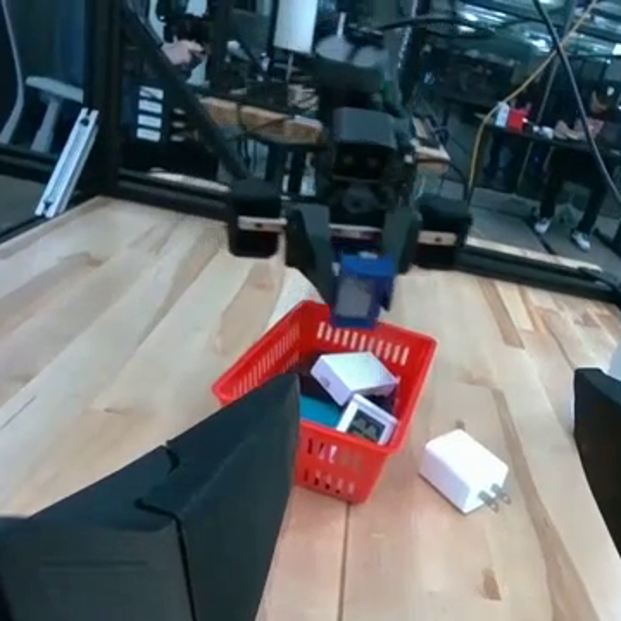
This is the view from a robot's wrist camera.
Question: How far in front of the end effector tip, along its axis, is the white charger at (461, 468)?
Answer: About 20.0 centimetres.

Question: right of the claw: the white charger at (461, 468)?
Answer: Yes.

